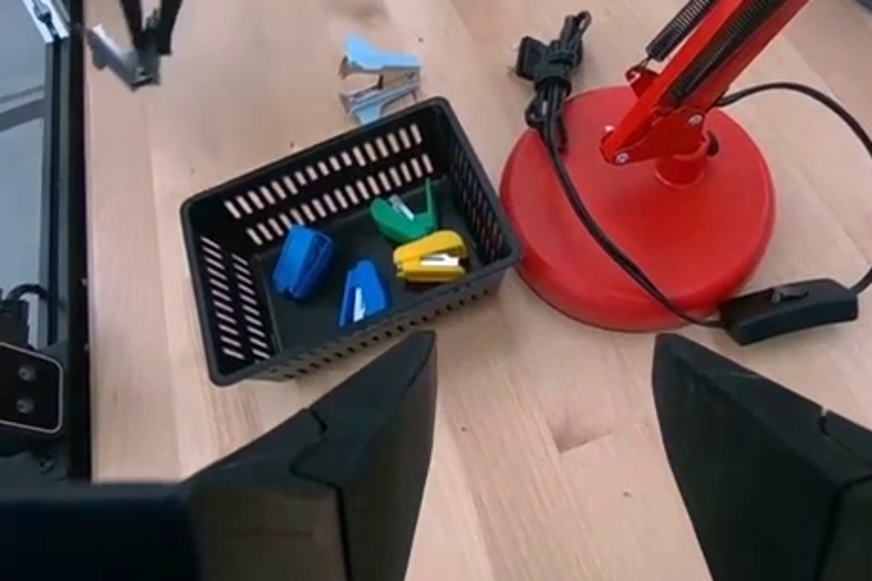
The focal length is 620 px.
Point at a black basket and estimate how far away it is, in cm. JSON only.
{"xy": [326, 192], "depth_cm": 35.2}
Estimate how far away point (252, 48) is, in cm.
45.5
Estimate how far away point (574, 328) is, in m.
0.325
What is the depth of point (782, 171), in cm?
35.2
